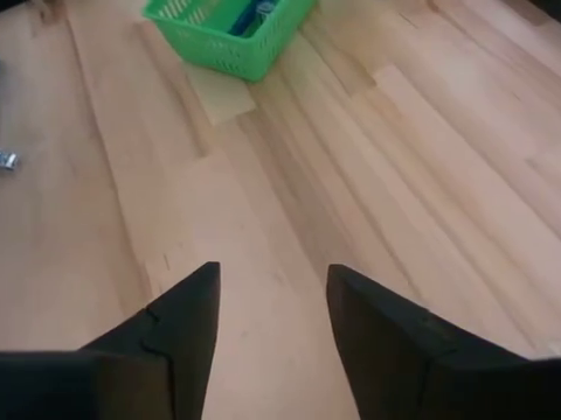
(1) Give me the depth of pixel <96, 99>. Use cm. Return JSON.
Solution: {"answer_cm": 34.5}
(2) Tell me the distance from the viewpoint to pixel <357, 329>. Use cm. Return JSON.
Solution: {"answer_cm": 8.6}
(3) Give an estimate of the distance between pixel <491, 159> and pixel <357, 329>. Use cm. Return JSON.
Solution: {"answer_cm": 24.1}
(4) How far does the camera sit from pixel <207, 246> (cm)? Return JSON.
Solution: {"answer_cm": 26.8}
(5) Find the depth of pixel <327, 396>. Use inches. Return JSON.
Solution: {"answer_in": 8.7}
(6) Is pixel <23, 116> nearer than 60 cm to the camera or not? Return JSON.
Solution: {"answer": true}
